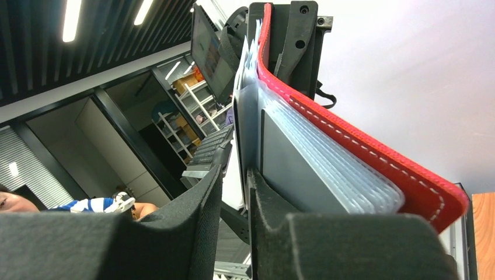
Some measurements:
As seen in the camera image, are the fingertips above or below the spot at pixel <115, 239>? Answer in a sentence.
In the camera image, the fingertips are above the spot at pixel <115, 239>.
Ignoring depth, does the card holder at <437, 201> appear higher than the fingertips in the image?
No.
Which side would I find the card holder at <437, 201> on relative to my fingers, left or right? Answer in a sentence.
With the gripper as reference, the card holder at <437, 201> sits to the right.
